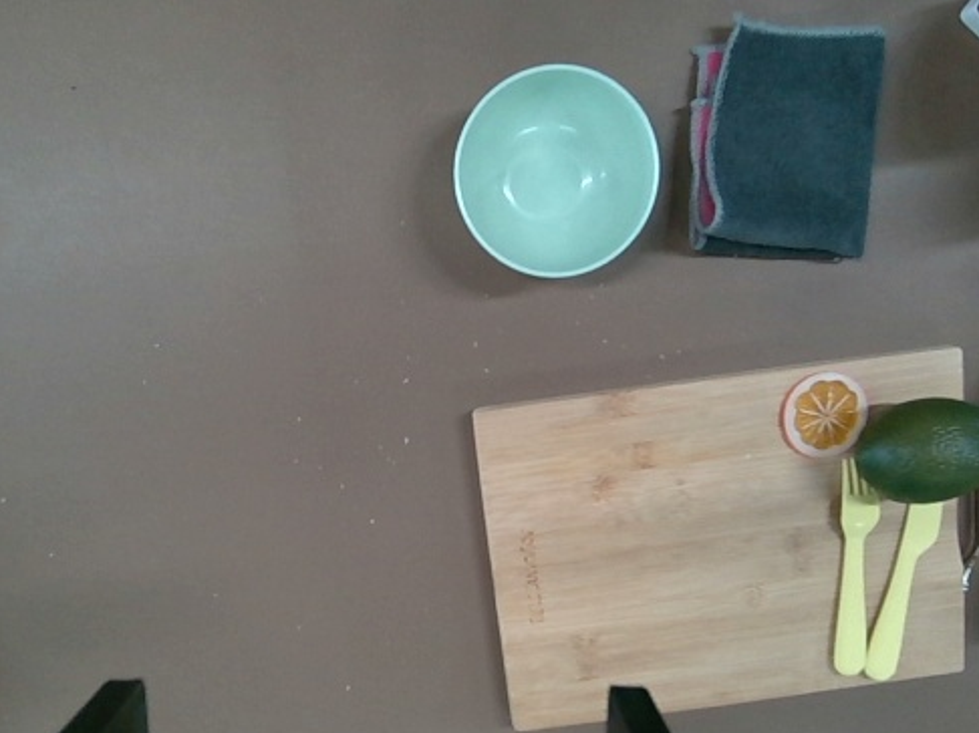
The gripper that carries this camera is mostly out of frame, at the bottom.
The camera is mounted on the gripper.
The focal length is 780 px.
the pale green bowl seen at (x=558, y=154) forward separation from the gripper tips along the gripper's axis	35 cm.
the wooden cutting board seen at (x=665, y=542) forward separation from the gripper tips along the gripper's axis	37 cm.
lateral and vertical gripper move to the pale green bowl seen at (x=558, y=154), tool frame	9 cm right and 19 cm up.
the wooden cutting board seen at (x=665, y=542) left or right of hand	Right.
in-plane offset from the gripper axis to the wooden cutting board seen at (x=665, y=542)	17 cm right and 7 cm down.
